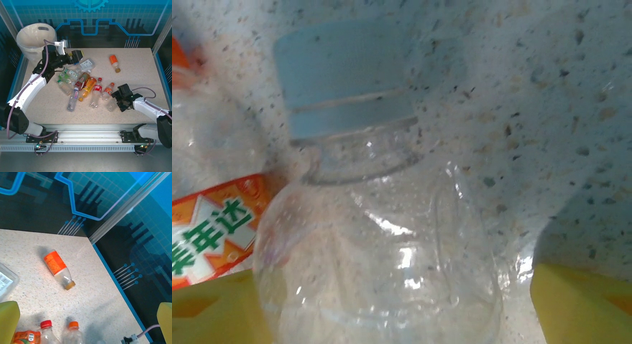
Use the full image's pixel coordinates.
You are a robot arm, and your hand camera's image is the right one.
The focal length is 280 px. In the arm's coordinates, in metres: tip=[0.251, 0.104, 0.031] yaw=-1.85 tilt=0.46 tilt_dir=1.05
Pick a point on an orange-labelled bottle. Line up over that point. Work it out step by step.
Orange-labelled bottle: pixel (208, 229)
Where the gripper would land: (419, 262)
Offset right in the picture ≈ -0.071 m
Offset up in the picture ≈ 0.011 m
Picture right, in the arm's axes = (cos(yaw), sin(yaw)) = (cos(-1.85), sin(-1.85)) = (-0.276, -0.961)
Picture up, in the arm's axes = (-sin(yaw), cos(yaw)) = (0.961, -0.276)
Move = offset right · picture right + offset up · picture up = -0.071 · (-0.276, -0.961) + 0.011 · (0.961, -0.276) = (0.030, 0.065) m
Target = tip + move = (0.251, 0.104) + (0.030, 0.065) = (0.281, 0.169) m
Length of the move = √(0.030² + 0.065²) = 0.072 m
Lined up before moving (within 0.02 m)? 0.072 ≥ 0.02, so no
